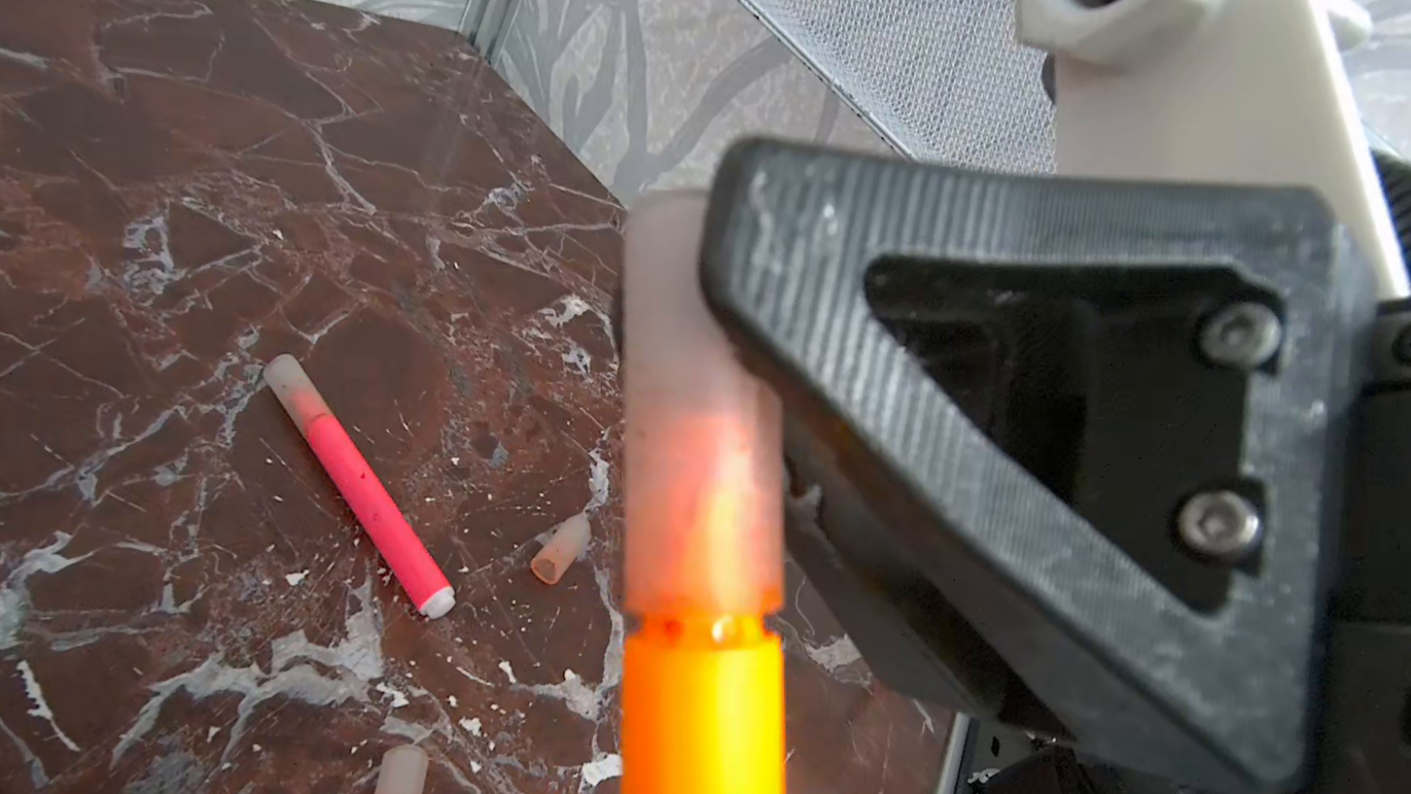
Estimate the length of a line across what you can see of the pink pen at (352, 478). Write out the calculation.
Real span ≈ 13.5 cm
Edge pixels: (273, 361), (445, 613)
Span in pixels = sqrt((445 - 273)^2 + (613 - 361)^2) = 305 px
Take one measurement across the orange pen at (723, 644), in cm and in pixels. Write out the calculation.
Real span ≈ 1.4 cm
Edge pixels: (625, 645), (779, 644)
Span in pixels = sqrt((779 - 625)^2 + (645 - 644)^2) = 154 px
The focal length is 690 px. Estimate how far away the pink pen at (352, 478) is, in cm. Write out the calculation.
Depth = focal length * real span / span in pixels = 690 * 13.5 / 305 = 30.5 cm
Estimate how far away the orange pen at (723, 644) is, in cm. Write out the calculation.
Depth = focal length * real span / span in pixels = 690 * 1.4 / 154 = 6.3 cm
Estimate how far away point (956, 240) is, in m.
0.067
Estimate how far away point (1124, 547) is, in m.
0.082
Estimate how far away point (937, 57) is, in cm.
55.6
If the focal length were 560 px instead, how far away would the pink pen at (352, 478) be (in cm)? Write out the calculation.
Depth = focal length * real span / span in pixels = 560 * 13.5 / 305 = 24.8 cm
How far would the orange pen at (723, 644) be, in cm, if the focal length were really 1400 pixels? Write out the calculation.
Depth = focal length * real span / span in pixels = 1400 * 1.4 / 154 = 12.7 cm
